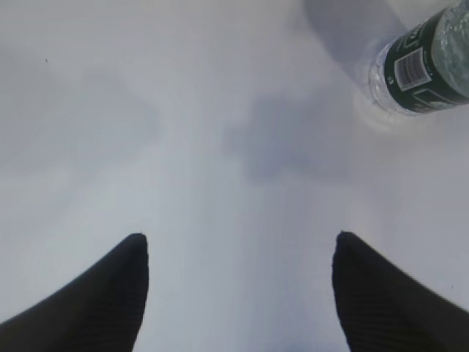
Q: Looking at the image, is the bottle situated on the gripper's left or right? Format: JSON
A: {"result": "right"}
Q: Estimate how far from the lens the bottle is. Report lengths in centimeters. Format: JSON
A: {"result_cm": 21.3}
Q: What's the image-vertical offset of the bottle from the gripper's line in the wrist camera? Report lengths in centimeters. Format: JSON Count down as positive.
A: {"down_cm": -4.6}
